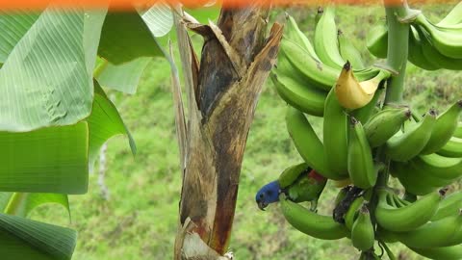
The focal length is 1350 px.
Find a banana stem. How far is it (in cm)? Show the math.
Pixel: (397, 51)
Edge pixels: (396, 102), (397, 6)
Size in pixels = sqrt((397 - 396)^2 + (102 - 6)^2) = 96 px
Physical size: about 20.8 cm
Depth = focal length * physical size / size in pixels = 1350 * 20.8 / 96 = 292.5 cm
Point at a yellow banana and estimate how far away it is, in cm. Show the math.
Pixel: (356, 88)
Edge pixels: (335, 93), (389, 75)
Size in pixels = sqrt((389 - 335)^2 + (93 - 75)^2) = 57 px
Physical size: about 11.8 cm
Depth = focal length * physical size / size in pixels = 1350 * 11.8 / 57 = 279.5 cm
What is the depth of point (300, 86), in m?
2.968
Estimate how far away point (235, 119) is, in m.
2.590
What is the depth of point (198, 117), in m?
2.600
